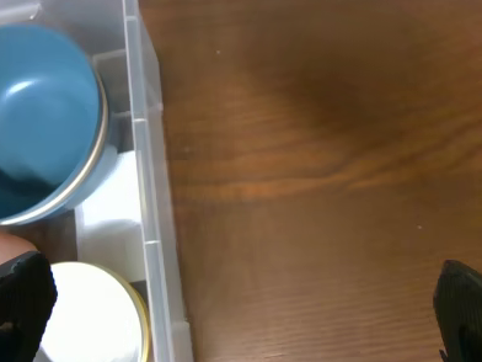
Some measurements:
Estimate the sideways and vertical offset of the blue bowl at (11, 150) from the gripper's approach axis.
21.8 cm left, 9.2 cm down.

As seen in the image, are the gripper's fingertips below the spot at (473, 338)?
No.

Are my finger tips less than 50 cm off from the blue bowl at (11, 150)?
Yes.

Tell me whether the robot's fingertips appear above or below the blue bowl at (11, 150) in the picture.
Below.

